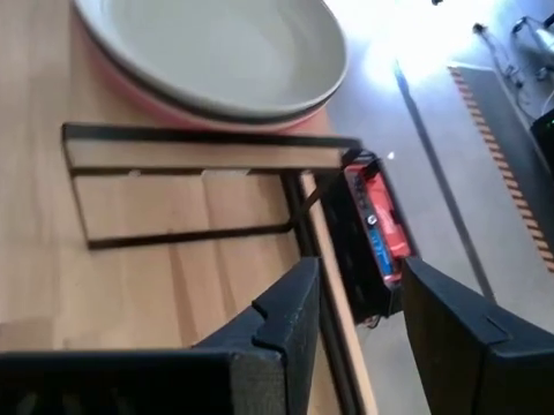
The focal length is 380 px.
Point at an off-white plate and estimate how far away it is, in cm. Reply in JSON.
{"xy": [245, 57], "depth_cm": 28.6}
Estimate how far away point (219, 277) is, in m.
0.388
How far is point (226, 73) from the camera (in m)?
0.268
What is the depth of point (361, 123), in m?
1.891
